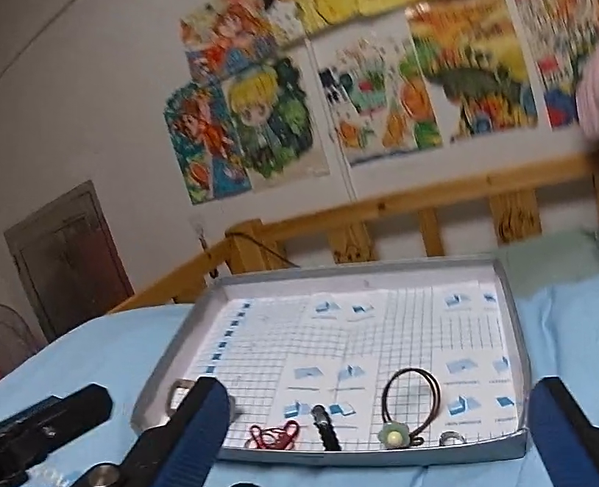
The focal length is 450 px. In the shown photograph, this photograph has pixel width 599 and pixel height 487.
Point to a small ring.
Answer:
[450,438]

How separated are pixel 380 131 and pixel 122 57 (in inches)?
38.25

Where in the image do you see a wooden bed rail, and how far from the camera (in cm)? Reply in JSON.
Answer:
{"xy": [435, 196], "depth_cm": 110.1}

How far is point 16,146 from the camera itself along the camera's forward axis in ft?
6.117

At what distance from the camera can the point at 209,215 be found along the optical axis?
4.849 feet

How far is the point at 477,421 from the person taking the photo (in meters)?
0.323

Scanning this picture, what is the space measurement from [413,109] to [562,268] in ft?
1.879

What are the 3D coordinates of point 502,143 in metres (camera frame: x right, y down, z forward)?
(0.498, -0.258, 1.032)

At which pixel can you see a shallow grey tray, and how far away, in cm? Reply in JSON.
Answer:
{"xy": [519, 349], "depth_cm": 34.6}

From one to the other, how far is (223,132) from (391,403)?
113.9cm

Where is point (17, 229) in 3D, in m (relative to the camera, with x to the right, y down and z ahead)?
(-1.507, -0.091, 2.060)

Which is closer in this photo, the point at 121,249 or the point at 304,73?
the point at 304,73

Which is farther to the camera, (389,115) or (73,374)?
(389,115)

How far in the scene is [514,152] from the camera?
1.027 metres

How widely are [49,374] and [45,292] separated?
73.53 inches

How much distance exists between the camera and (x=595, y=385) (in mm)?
276

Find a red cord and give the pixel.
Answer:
(274, 435)

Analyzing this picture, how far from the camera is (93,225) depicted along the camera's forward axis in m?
1.759

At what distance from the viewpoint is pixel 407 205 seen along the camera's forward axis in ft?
3.735

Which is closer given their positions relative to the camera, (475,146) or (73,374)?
(73,374)

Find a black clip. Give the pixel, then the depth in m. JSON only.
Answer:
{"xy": [325, 424], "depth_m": 0.361}

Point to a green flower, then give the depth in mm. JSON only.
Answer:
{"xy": [395, 435], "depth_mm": 314}

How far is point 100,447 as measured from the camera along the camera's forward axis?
1.321 ft
